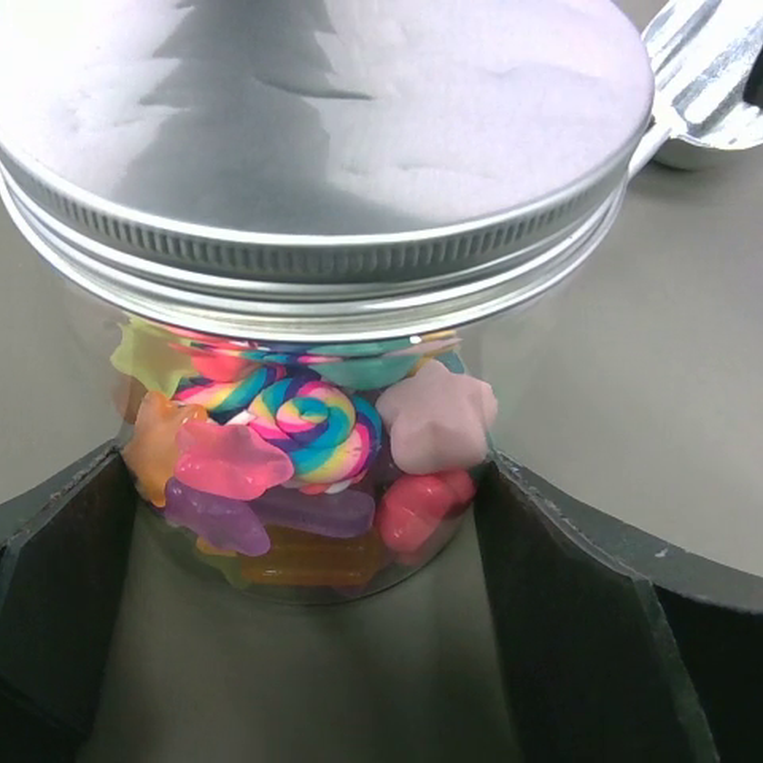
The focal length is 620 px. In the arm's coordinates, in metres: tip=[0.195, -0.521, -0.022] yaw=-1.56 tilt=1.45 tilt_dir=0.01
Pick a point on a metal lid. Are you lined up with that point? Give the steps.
Metal lid: pixel (263, 167)
Going straight down, the gripper lands at: (304, 462)
Offset right in the image ≈ -0.003 m
Offset up in the image ≈ -0.009 m (measured parallel to the ground, though from here the point appears above the landing spot)
Image right, in the arm's axes = (cos(yaw), sin(yaw)) = (cos(-1.56), sin(-1.56)) = (0.011, -1.000)
Image up, in the arm's axes = (-sin(yaw), cos(yaw)) = (1.000, 0.011)
Move = offset right × image right + offset up × image up = -0.003 × (0.011, -1.000) + (-0.009) × (1.000, 0.011) = (-0.009, 0.003) m
Goal = tip + move = (0.195, -0.521) + (-0.009, 0.003) = (0.186, -0.518) m
Distance to move = √((-0.009)² + 0.003²) = 0.009 m
Lined up (within 0.02 m)? 0.009 < 0.02, so yes
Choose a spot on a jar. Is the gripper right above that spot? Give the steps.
Jar: pixel (315, 282)
Going straight down, the gripper lands at: (304, 462)
Offset right in the image ≈ 0.003 m
Offset up in the image ≈ -0.020 m (measured parallel to the ground, though from here the point appears above the landing spot)
Image right, in the arm's axes = (cos(yaw), sin(yaw)) = (cos(-1.56), sin(-1.56)) = (0.011, -1.000)
Image up, in the arm's axes = (-sin(yaw), cos(yaw)) = (1.000, 0.011)
Move = offset right × image right + offset up × image up = 0.003 × (0.011, -1.000) + (-0.020) × (1.000, 0.011) = (-0.020, -0.003) m
Goal = tip + move = (0.195, -0.521) + (-0.020, -0.003) = (0.175, -0.524) m
Distance to move = √((-0.020)² + (-0.003)²) = 0.02022 m
Lined up (within 0.02 m)? 0.02022 ≥ 0.02, so no
